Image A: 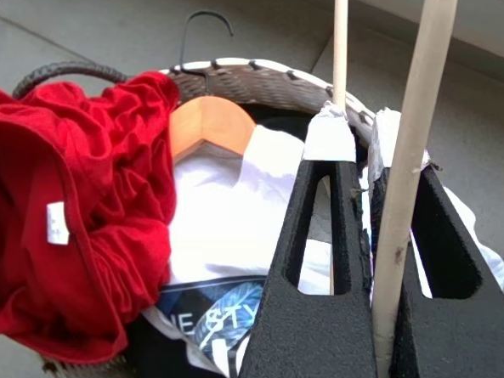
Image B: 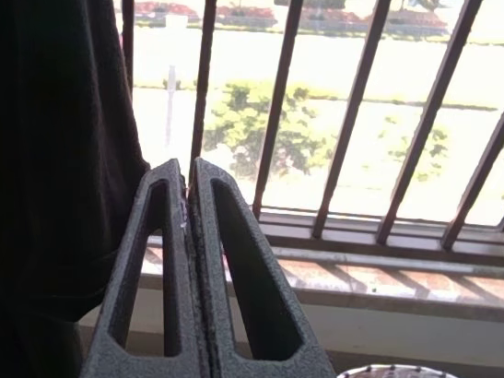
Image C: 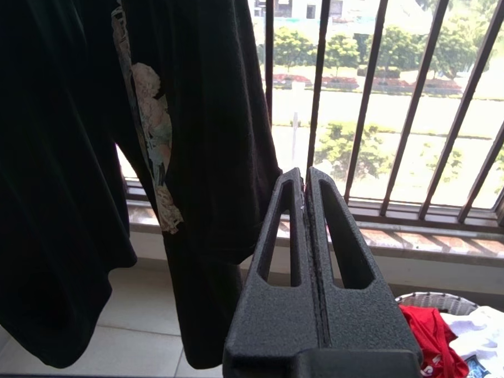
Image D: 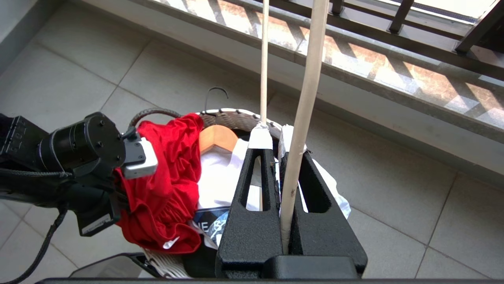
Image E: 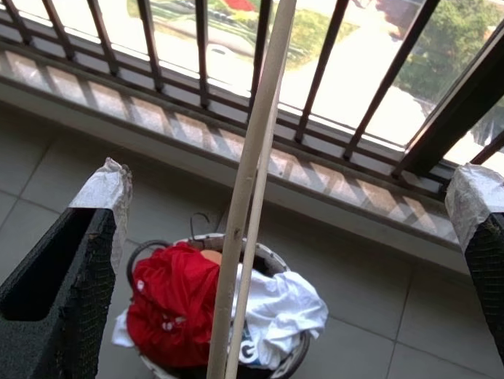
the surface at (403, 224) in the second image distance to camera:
126 cm.
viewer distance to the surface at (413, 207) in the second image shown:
125 cm.
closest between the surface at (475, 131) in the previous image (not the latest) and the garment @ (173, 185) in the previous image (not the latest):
The garment @ (173, 185) in the previous image (not the latest).
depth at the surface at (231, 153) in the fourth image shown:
50 cm.
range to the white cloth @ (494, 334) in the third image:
81 cm.
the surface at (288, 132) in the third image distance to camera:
105 cm.
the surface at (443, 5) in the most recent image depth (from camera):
72 cm.
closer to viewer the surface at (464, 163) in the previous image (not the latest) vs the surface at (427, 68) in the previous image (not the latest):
The surface at (427, 68) in the previous image (not the latest).
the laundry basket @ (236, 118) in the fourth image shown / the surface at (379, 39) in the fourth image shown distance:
34 cm.
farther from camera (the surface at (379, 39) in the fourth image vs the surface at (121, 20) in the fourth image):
The surface at (121, 20) in the fourth image.
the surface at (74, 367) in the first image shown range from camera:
52 cm.
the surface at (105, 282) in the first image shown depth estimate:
42 cm.
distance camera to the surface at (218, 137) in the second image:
110 cm.
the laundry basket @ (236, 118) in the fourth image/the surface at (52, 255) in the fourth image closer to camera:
The laundry basket @ (236, 118) in the fourth image.
